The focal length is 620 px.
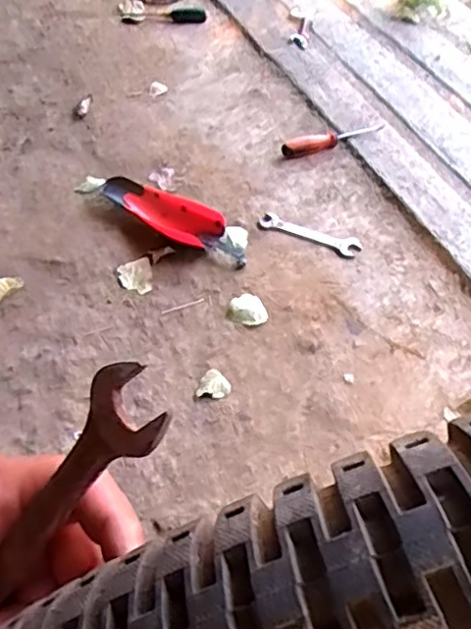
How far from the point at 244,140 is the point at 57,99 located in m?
0.423

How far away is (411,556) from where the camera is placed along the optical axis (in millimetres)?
120

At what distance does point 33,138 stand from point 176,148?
297 millimetres

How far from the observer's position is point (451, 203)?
108.3 centimetres

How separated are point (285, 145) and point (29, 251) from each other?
0.512 m

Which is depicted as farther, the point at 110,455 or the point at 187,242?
the point at 187,242

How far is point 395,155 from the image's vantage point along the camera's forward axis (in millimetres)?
1142

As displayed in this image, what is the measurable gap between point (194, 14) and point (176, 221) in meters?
0.608

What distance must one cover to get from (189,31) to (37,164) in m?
0.478

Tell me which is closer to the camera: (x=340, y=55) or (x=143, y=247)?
(x=143, y=247)

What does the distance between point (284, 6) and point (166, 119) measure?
0.417 m

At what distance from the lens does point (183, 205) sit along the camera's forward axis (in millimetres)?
1066

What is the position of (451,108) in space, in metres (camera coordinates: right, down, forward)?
(0.426, -0.407, 1.225)

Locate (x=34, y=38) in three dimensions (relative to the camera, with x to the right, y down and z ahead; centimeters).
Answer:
(-47.3, -65.0, 140.1)

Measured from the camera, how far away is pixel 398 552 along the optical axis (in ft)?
0.399

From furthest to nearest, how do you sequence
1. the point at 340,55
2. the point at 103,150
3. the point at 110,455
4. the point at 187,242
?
the point at 340,55 → the point at 103,150 → the point at 187,242 → the point at 110,455

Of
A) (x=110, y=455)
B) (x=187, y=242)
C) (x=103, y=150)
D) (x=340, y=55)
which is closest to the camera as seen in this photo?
(x=110, y=455)

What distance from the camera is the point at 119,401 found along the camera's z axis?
218mm

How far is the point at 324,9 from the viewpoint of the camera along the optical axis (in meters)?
1.407

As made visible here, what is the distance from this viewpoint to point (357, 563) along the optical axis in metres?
0.121

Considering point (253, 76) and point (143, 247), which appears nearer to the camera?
point (143, 247)

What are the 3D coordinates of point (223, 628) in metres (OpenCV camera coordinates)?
(-0.003, 0.062, 0.125)

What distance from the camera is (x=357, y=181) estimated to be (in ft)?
3.666
